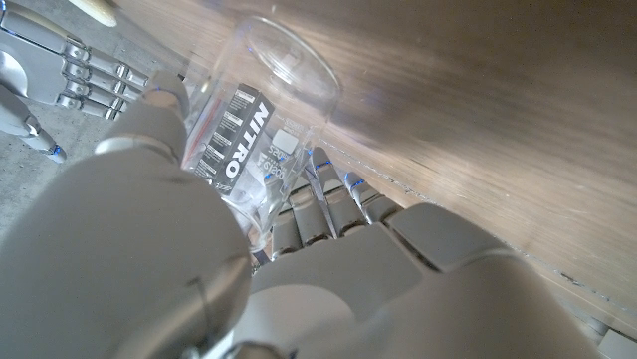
### Estimate the distance that separates the spot at pixel (461, 92) and the spot at pixel (402, 121).
Options: 8cm | 4cm
4cm

### How far would I have to move to get from the spot at pixel (441, 204) to the spot at pixel (426, 75) in a straight line?
Options: 3cm | 5cm | 22cm | 11cm
22cm

### Depth estimate for the spot at pixel (520, 210), please.
Options: 14cm | 8cm
14cm

### Which lies at the greater depth: the spot at pixel (402, 121) or the spot at pixel (461, 92)?
Options: the spot at pixel (461, 92) | the spot at pixel (402, 121)
the spot at pixel (402, 121)

### Distance from the spot at pixel (560, 211) to the spot at pixel (530, 81)?
Options: 4cm | 9cm
9cm

